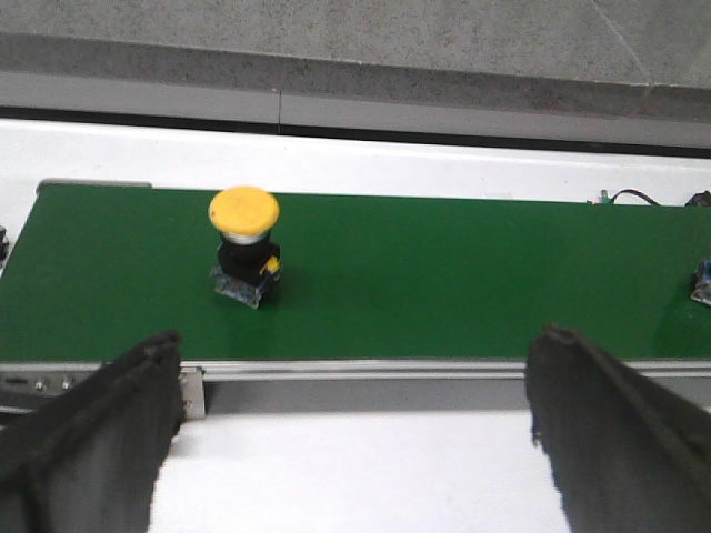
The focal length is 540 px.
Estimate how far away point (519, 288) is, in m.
0.39
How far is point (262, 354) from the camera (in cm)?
32.6
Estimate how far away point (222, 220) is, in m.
0.29
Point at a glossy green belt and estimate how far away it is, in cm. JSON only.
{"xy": [391, 278], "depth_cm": 37.8}
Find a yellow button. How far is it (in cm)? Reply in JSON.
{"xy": [240, 210], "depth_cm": 29.8}
